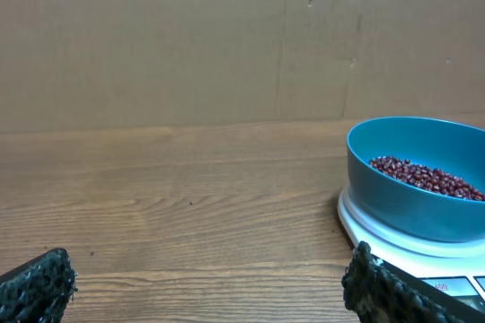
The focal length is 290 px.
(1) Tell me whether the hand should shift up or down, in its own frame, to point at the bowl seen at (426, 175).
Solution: down
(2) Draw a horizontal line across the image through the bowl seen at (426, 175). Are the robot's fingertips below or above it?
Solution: below
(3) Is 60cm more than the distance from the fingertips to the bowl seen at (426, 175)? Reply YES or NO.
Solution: YES
